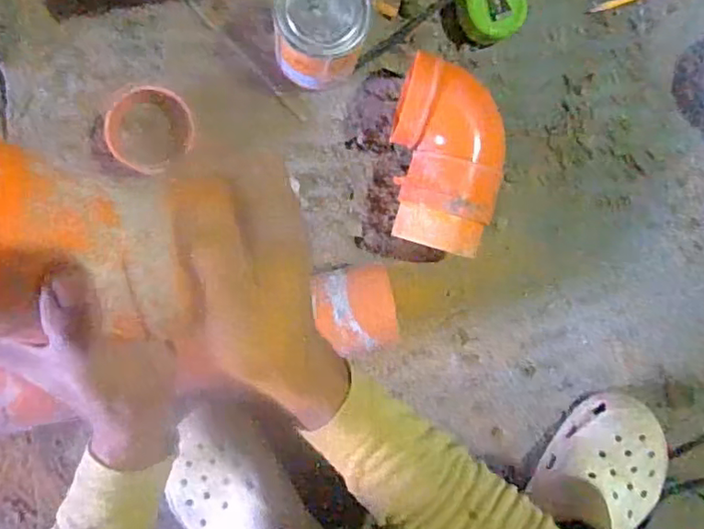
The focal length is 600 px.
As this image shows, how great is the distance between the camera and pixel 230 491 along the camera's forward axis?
1.874 ft

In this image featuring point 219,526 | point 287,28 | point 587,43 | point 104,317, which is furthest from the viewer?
point 587,43

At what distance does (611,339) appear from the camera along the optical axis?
0.643 m

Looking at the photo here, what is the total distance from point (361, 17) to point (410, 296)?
27.2 centimetres

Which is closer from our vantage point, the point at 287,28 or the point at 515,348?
the point at 287,28

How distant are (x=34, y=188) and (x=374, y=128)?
15.64 inches

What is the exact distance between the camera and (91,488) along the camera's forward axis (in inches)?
13.17

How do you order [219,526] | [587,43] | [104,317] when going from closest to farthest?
[104,317]
[219,526]
[587,43]

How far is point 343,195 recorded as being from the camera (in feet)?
2.002

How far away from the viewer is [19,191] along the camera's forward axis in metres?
0.239

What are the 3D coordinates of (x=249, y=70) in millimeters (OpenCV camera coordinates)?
(-103, -194, 595)

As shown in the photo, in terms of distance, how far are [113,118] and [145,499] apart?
0.350 meters

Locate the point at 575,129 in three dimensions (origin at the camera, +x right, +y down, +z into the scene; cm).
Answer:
(23.4, -14.2, 64.2)

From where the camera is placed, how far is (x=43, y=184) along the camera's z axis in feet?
0.821

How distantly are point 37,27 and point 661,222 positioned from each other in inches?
25.68

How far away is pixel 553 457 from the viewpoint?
62.2 cm

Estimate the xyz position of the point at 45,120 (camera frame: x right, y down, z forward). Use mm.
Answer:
(-305, -143, 584)

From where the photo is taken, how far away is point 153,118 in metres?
0.560

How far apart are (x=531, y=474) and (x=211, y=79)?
51.2cm

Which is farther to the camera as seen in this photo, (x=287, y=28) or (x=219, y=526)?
(x=219, y=526)

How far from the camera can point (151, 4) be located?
58.3 cm

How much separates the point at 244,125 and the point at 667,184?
434 millimetres

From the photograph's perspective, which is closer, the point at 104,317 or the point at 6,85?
the point at 104,317
